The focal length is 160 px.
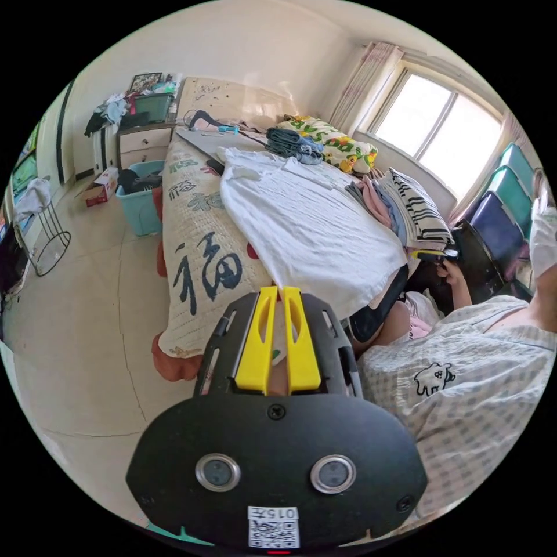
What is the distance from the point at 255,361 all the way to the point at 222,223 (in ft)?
0.676

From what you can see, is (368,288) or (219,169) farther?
(219,169)

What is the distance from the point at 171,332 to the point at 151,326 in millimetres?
479

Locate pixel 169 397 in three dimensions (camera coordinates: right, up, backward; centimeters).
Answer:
(-37.1, -37.7, -38.3)

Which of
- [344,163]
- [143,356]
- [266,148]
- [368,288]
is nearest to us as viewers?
[368,288]

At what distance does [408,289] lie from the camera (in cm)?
100.5

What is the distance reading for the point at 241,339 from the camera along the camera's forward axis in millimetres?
78

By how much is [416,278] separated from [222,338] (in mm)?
1362

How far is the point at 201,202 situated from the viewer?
0.801 ft

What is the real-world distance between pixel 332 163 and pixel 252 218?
54.33 inches

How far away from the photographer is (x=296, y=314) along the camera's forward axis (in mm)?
99

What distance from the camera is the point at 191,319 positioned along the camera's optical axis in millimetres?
175

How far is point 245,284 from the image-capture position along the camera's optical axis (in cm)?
18.1

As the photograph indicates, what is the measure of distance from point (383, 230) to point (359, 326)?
1.222 ft

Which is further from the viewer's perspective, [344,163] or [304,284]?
[344,163]

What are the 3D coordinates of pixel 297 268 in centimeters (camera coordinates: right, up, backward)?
(2.1, 1.9, -20.6)

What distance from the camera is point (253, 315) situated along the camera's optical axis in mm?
95

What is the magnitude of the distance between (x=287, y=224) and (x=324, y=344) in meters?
0.221

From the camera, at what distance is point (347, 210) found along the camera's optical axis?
1.400ft

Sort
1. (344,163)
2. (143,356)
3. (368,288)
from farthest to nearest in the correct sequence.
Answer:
(344,163)
(143,356)
(368,288)

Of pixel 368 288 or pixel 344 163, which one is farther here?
pixel 344 163

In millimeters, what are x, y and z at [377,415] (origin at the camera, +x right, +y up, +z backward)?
(35, -47, -41)

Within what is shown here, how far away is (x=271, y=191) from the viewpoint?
1.089 feet
